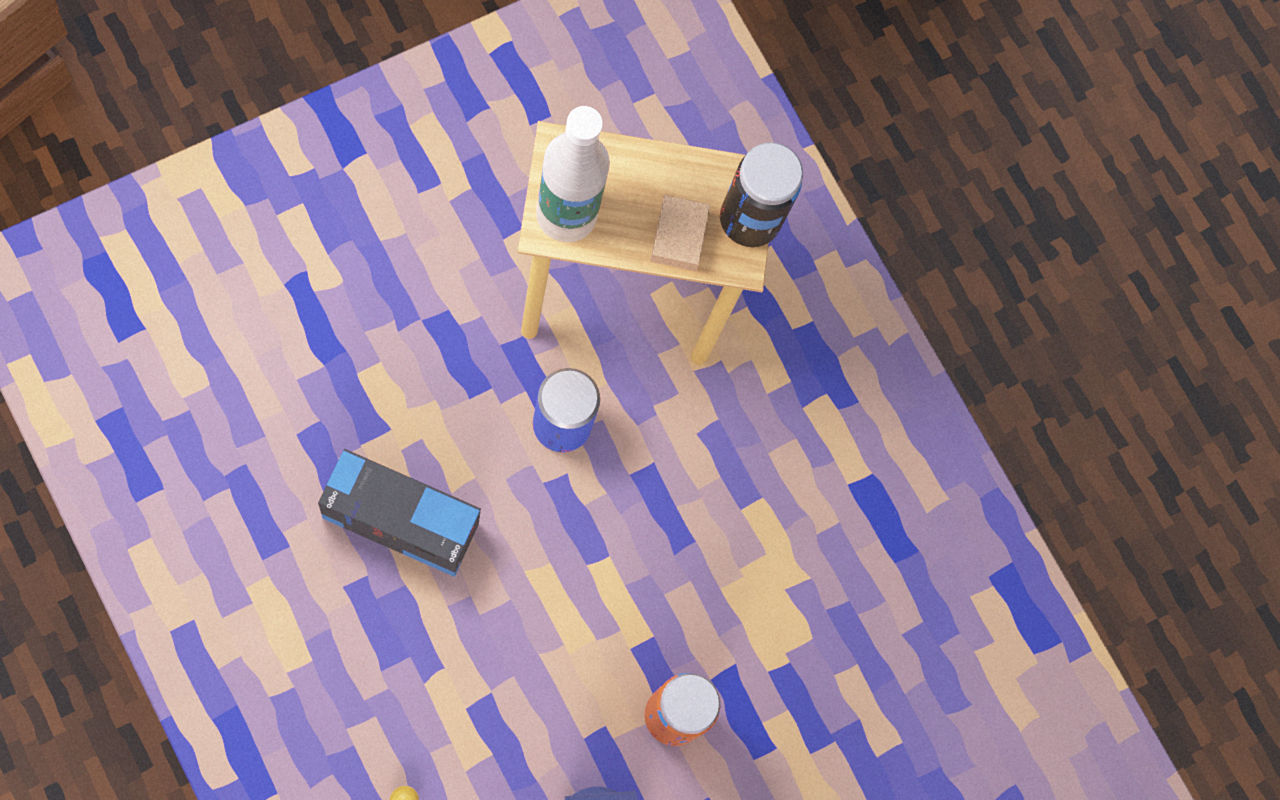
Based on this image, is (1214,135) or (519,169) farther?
(1214,135)

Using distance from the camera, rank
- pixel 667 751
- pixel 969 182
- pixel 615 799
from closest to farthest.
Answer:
1. pixel 615 799
2. pixel 667 751
3. pixel 969 182

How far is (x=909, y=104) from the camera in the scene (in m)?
3.11

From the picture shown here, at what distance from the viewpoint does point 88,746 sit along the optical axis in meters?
2.74

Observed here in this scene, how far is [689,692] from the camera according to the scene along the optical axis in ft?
6.44

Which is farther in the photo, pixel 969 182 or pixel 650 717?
pixel 969 182

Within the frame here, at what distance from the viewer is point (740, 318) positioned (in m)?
2.22

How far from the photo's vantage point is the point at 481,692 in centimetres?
208.5

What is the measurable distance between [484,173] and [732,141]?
0.958 feet

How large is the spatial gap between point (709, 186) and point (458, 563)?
0.49 m

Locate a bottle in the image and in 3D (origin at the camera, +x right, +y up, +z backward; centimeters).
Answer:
(573, 178), at (-6.0, 19.9, -174.5)

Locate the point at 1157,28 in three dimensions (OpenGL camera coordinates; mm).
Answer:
(849, 610, -3194)

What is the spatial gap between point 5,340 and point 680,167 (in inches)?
30.61

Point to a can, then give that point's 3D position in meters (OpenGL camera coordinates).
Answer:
[565, 409], at (-0.078, -0.010, -2.045)

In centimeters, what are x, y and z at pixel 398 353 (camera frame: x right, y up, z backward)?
(-26.9, 5.2, -216.7)

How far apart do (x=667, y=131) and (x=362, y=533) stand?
0.59m

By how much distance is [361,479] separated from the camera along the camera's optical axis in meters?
2.04

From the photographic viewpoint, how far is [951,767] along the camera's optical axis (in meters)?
2.12

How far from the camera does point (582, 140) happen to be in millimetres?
1679
